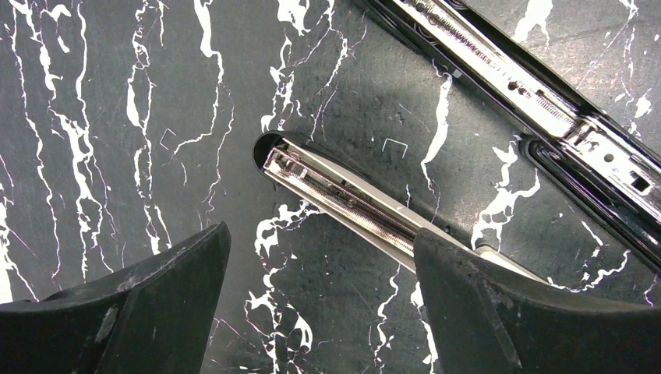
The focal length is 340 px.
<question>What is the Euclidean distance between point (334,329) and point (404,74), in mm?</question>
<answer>The distance is about 171 millimeters.</answer>
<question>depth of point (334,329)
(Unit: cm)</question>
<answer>Looks like 23.2 centimeters.</answer>
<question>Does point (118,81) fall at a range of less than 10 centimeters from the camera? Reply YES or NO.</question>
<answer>NO</answer>
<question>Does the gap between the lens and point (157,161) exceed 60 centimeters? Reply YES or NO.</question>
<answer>NO</answer>
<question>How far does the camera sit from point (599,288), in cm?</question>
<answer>Estimated at 18.4 centimeters.</answer>
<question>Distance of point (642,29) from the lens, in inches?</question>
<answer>About 6.0 inches from the camera.</answer>
